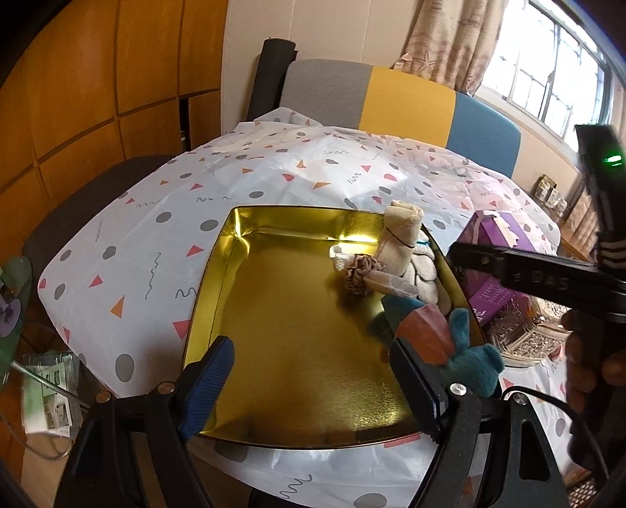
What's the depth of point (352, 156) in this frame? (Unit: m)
0.562 m.
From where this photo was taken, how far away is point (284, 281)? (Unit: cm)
29.0 cm.
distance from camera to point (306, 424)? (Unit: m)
0.179 m.
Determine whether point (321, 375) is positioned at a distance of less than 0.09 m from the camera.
No.
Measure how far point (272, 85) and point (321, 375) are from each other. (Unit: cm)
122.4 cm.
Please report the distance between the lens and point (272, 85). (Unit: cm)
88.7 cm.
